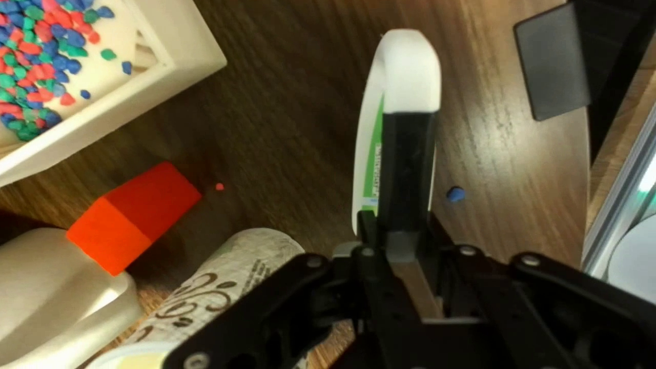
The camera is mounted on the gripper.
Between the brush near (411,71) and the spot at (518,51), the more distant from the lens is the spot at (518,51).
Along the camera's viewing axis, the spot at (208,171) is 22 centimeters out.
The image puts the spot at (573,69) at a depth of 18 centimeters.
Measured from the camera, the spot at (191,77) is 17 centimeters away.
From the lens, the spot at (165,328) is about 13 centimeters away.
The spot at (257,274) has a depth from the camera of 17 centimeters.
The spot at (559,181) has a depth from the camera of 21 centimeters.
